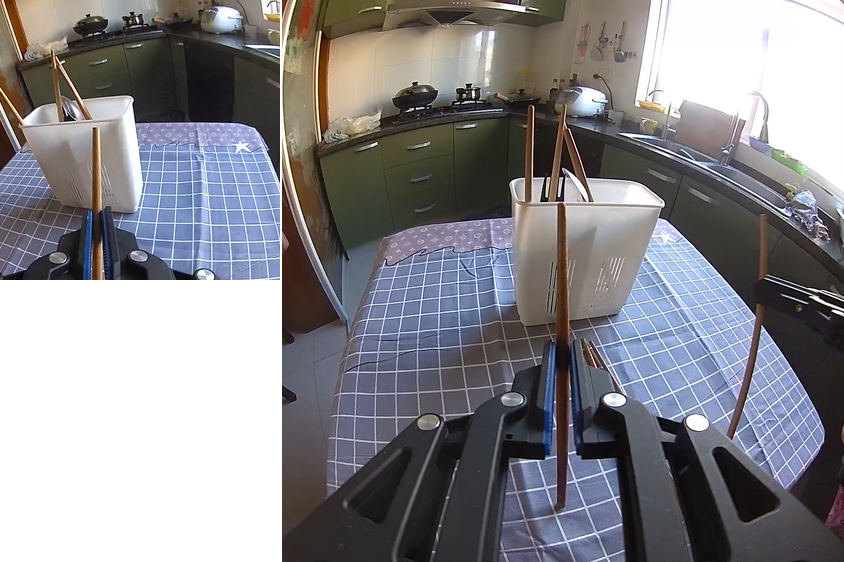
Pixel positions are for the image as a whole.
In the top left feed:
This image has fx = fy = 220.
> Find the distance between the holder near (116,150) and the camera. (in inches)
Around 9.3 in
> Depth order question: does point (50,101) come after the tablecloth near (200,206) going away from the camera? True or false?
True
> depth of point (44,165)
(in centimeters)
Around 27.5 cm
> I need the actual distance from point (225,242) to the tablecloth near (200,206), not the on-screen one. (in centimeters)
Around 6.8 cm
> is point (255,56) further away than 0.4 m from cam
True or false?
True
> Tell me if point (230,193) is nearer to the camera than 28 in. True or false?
True
